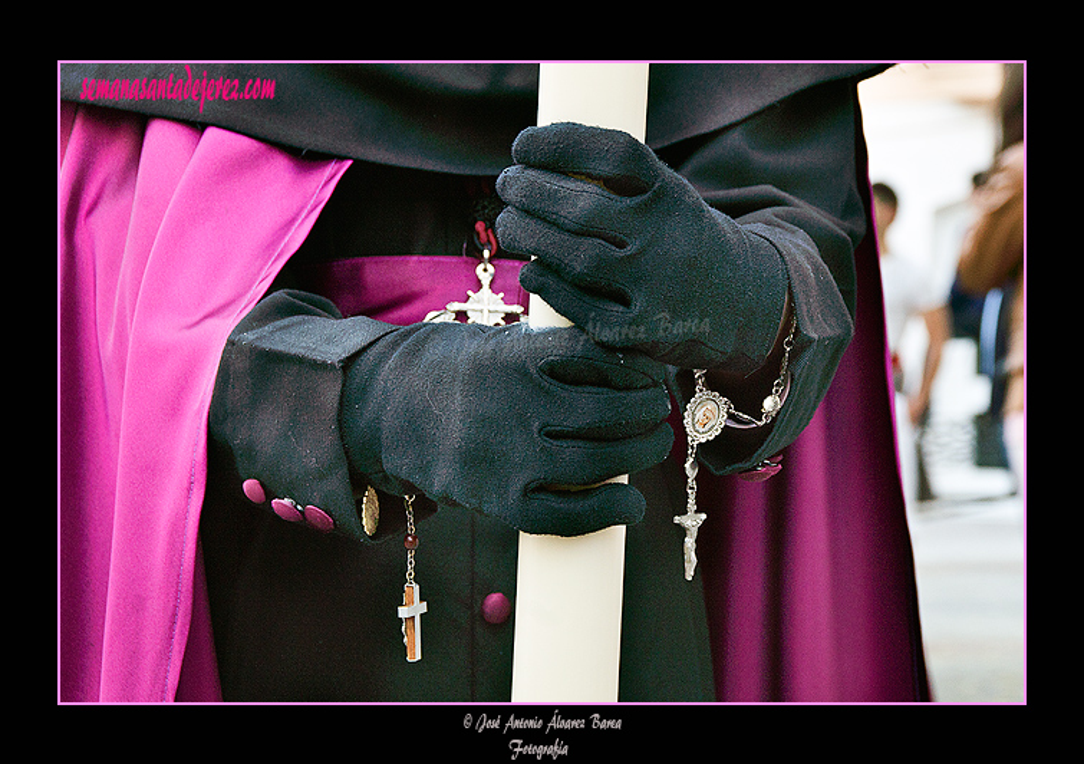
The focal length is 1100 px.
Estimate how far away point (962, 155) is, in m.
0.757
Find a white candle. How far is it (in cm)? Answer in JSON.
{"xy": [582, 562], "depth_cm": 53.4}
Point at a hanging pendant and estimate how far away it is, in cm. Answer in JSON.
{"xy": [697, 434], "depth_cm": 60.2}
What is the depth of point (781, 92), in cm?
66.9
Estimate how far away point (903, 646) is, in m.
0.764
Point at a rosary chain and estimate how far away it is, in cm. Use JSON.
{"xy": [409, 533], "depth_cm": 59.8}
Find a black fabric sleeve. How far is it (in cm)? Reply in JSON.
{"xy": [807, 236], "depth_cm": 62.5}
